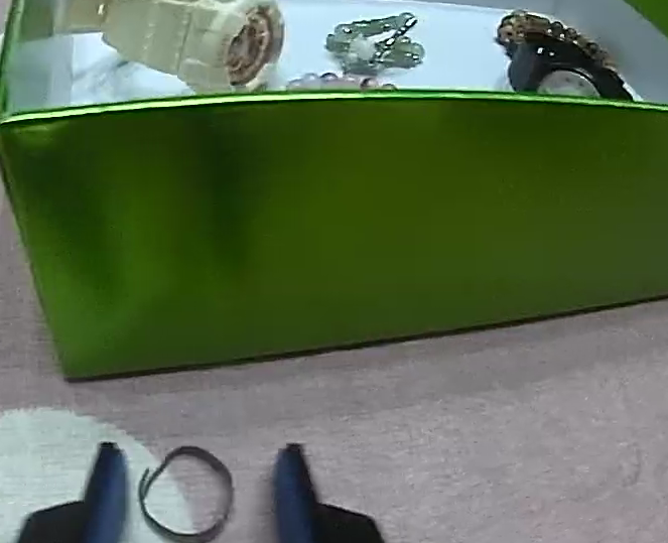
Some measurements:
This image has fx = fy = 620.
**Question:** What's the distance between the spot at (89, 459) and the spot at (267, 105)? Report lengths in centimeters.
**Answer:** 8.4 centimeters.

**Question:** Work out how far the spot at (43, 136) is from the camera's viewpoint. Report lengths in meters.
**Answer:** 0.083 meters.

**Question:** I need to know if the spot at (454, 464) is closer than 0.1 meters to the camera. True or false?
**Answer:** False.

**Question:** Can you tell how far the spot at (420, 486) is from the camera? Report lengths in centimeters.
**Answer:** 13.3 centimeters.

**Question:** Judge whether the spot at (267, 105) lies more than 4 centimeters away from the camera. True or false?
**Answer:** True.

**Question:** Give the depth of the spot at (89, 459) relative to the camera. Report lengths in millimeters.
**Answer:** 122 millimeters.

